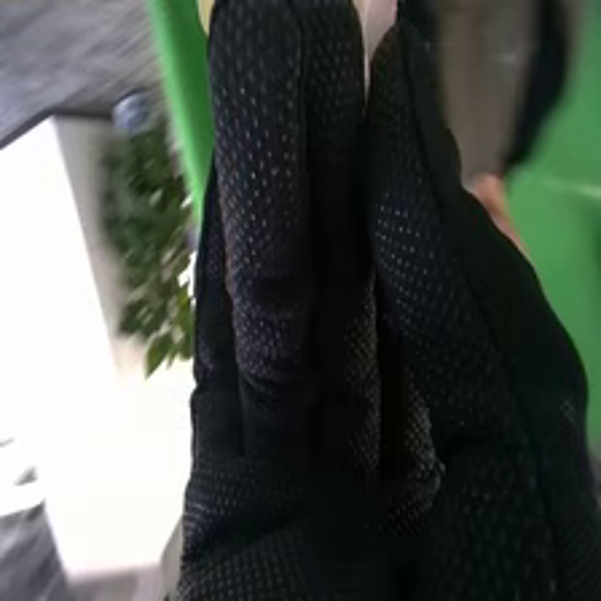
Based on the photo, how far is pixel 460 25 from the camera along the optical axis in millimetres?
577

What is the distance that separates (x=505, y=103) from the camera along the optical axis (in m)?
0.628

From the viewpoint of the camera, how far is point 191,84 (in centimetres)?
125.9

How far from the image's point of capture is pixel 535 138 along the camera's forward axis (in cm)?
65.7

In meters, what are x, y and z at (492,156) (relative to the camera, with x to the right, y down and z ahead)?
(0.413, -0.174, 0.658)

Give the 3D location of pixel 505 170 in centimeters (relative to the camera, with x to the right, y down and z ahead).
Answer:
(45.3, -16.1, 67.4)

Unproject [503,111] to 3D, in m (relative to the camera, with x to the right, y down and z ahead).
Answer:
(0.421, -0.222, 0.633)

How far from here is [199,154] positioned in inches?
50.70

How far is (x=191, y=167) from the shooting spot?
4.301 ft

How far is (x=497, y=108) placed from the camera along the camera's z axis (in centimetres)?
63.0

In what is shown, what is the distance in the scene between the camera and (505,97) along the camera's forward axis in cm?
62.6

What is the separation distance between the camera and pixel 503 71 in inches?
24.05
